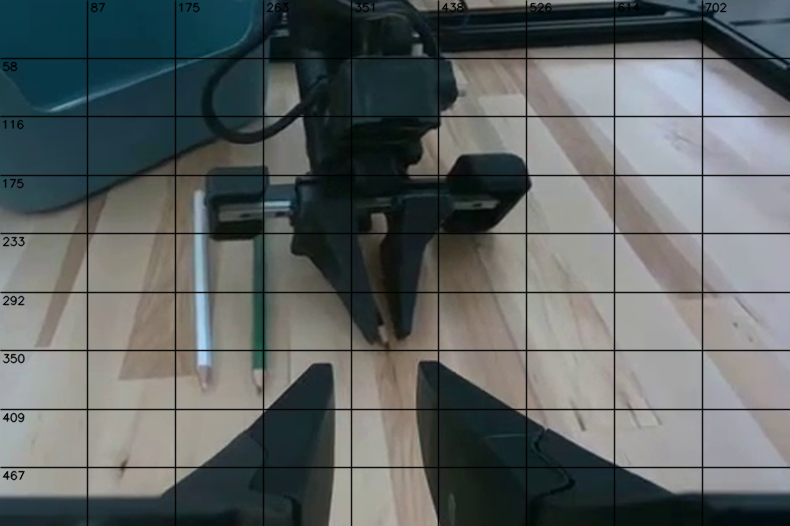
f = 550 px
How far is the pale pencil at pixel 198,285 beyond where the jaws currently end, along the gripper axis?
~21.3 centimeters.
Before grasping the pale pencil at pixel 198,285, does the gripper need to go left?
Yes.
